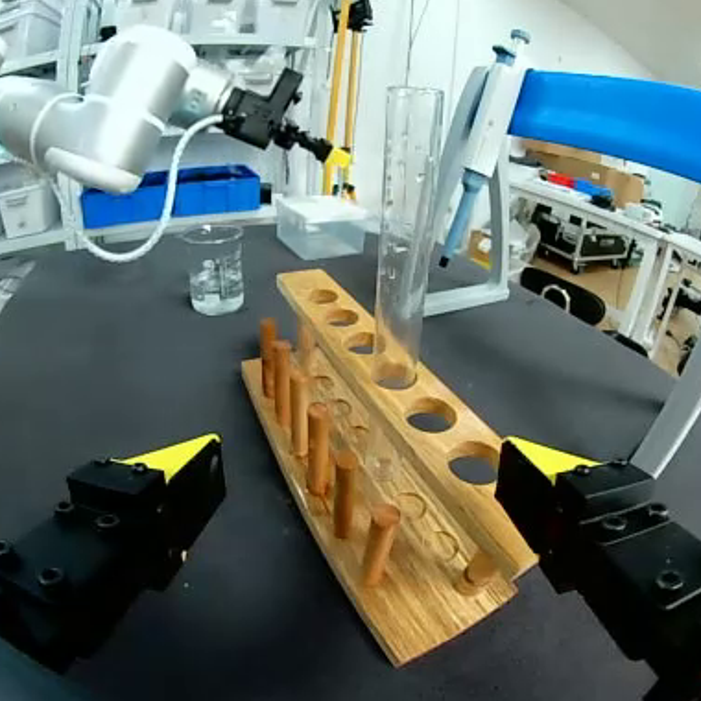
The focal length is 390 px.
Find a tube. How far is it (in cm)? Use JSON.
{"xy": [415, 109], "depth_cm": 11.7}
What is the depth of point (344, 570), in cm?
15.2
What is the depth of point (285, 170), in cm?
225.9
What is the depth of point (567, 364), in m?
0.35
